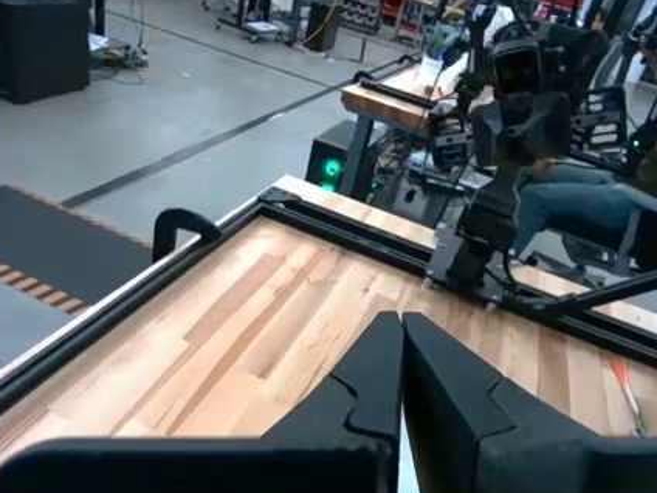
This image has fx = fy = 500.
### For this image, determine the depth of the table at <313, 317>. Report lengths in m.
0.69 m.

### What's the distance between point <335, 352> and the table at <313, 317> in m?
0.07 m.

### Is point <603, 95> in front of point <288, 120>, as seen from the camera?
Yes.

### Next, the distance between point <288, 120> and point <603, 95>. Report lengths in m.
3.82 m.

